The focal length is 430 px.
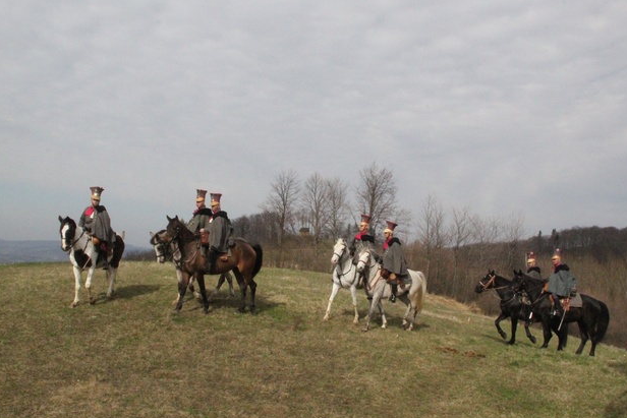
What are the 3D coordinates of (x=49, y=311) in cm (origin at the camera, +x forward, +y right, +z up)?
(1224, -729, -286)

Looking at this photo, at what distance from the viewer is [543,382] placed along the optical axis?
32.6 feet

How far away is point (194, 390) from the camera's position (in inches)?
330

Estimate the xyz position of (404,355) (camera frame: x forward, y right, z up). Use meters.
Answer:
(11.26, 2.40, -3.86)

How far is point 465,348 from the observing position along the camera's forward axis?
12.7 m

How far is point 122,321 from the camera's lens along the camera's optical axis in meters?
11.8

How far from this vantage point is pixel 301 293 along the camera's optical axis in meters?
17.2

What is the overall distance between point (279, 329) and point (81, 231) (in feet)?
20.7

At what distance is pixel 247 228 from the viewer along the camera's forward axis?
6678 cm

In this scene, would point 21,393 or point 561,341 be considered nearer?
point 21,393

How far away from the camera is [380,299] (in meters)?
13.3

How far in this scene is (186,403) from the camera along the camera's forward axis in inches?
307

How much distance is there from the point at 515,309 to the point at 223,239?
31.3 ft

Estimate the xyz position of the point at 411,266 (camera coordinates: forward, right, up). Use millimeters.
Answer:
(51428, 11797, -7012)

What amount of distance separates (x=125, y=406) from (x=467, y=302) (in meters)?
44.6

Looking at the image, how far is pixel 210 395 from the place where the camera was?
824 centimetres

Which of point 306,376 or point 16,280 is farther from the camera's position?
point 16,280

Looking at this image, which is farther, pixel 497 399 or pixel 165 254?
pixel 165 254

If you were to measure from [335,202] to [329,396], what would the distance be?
4287 cm

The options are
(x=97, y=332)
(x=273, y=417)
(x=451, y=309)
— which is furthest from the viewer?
(x=451, y=309)

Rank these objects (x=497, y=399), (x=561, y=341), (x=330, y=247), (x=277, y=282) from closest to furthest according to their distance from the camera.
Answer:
(x=497, y=399)
(x=561, y=341)
(x=277, y=282)
(x=330, y=247)

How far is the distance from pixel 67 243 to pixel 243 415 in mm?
7715

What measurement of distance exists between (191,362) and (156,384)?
1.28 meters
